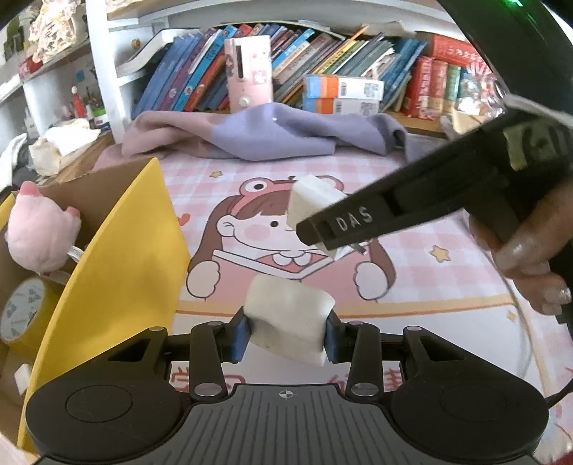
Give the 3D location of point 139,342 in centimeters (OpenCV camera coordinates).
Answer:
(-5.3, 3.4, 8.1)

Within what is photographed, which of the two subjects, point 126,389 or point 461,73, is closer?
point 126,389

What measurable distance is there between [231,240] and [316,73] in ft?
1.245

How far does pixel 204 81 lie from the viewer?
465 millimetres

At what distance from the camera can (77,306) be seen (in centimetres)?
9.9

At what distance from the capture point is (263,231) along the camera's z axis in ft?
0.961

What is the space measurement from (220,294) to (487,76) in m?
0.637

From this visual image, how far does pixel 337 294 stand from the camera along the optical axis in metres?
0.232

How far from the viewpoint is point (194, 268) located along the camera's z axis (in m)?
0.257

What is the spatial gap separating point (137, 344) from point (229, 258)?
7.37 inches

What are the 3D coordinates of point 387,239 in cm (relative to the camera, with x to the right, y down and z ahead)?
(10.9, -0.8, 28.1)

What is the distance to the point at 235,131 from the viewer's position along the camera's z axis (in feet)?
1.215

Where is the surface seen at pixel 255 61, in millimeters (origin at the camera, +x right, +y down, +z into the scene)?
(-55, -314, 372)

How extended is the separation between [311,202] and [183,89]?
494 millimetres

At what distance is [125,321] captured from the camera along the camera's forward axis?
5.57 inches

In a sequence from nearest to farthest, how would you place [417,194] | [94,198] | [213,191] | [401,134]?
[417,194] < [94,198] < [213,191] < [401,134]

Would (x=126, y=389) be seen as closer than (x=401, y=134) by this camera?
Yes

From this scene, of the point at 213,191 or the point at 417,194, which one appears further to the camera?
the point at 213,191

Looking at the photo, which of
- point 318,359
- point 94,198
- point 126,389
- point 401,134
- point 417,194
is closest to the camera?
point 126,389

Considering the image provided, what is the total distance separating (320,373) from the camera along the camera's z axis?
0.598ft

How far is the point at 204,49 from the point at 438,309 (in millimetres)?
587

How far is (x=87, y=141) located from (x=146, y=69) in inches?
10.04

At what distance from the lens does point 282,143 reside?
1.267 feet
